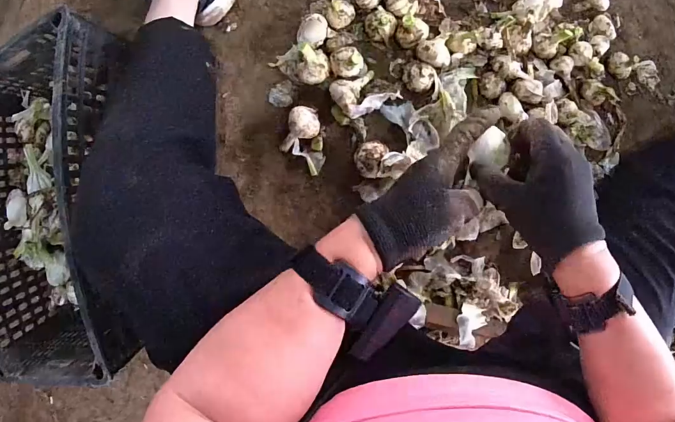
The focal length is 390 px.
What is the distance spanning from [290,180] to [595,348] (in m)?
0.45

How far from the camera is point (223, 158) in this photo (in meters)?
0.59

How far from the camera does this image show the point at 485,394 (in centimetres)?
25.6

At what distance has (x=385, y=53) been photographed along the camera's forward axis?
544mm

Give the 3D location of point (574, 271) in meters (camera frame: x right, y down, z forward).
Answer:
(0.184, 0.047, 0.267)

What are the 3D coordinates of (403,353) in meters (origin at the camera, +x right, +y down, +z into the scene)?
(0.054, 0.125, 0.328)

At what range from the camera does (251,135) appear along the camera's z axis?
0.57 meters

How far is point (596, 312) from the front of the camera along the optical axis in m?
0.26

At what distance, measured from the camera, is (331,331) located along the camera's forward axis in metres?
0.29

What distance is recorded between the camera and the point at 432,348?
34.5cm

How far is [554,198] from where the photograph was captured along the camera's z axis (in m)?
0.28

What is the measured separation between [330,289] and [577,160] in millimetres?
221

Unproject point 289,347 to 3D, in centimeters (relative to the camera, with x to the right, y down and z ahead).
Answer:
(-3.9, 9.7, 27.5)

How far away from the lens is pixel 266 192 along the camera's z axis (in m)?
0.58
